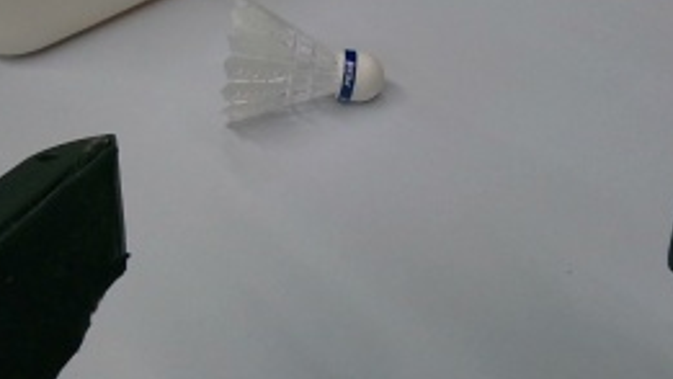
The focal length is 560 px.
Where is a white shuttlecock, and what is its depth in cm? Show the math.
Position in the image: (297, 76)
Edges: (225, 60), (377, 60)
Size in the image = 377 - 225 = 152 px
True size ~ 7.5 cm
Depth = focal length * true size / size in the image = 560 * 7.5 / 152 = 27.6 cm
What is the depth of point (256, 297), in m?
0.204
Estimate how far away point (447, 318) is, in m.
0.190
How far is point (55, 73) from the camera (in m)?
0.333
